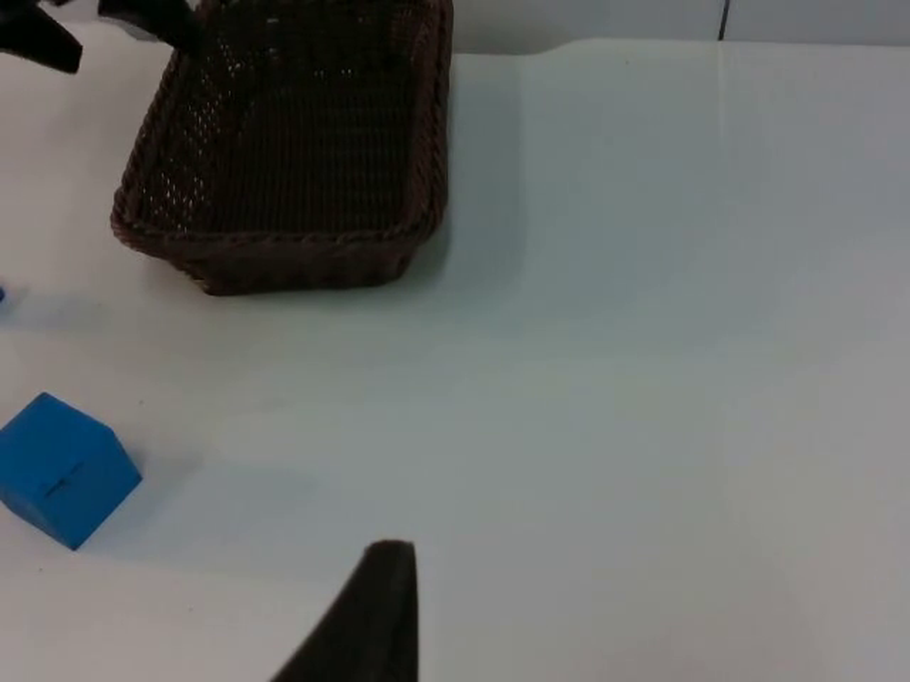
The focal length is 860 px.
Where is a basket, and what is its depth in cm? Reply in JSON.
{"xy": [289, 169], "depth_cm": 63.7}
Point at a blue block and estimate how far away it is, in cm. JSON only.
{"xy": [67, 472], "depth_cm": 41.9}
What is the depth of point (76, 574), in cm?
43.7
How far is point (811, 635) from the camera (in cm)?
39.6
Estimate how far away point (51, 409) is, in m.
0.437
